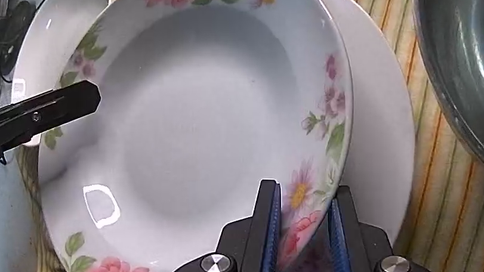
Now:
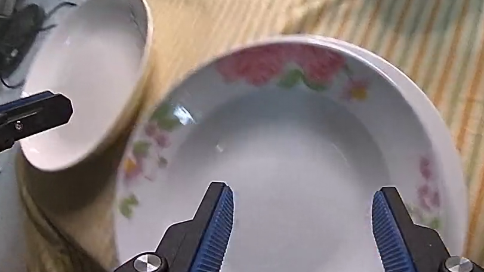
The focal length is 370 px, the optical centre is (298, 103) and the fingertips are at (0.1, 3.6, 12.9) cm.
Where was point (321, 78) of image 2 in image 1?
out of view
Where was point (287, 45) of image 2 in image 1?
out of view
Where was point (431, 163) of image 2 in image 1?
[337, 60]
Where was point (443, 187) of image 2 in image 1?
[351, 88]
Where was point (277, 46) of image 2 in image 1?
out of view
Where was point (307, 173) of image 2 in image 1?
[233, 92]
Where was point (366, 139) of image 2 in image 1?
[277, 46]
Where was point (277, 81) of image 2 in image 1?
out of view
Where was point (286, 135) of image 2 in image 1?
[207, 54]
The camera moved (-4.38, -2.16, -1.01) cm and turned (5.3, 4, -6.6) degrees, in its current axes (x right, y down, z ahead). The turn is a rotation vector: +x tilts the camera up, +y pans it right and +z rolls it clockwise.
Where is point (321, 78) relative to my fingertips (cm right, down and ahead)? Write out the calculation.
In image 1: out of view, so can't triangulate
Estimated depth: about 19.3 cm
Right of the camera = (x - centre x) * depth / focal length = (321 - 298) * 19.3 / 370 = 1.2 cm
Down from the camera = (y - centre y) * depth / focal length = (78 - 103) * 19.3 / 370 = -1.3 cm
From the fingertips = (right, down, depth) - fingertips = (1.2, -1.3, 19.3) - (0.1, 3.6, 12.9) = (1.1, -4.9, 6.4) cm
If I closed now, would that point be between the fingertips? no
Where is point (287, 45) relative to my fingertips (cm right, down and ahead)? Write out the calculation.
In image 1: out of view, so can't triangulate
Estimated depth: about 19.7 cm
Right of the camera = (x - centre x) * depth / focal length = (287 - 298) * 19.7 / 370 = -0.6 cm
Down from the camera = (y - centre y) * depth / focal length = (45 - 103) * 19.7 / 370 = -3.1 cm
From the fingertips = (right, down, depth) - fingertips = (-0.6, -3.1, 19.7) - (0.1, 3.6, 12.9) = (-0.7, -6.7, 6.8) cm
If I closed now, would that point be between the fingertips? no
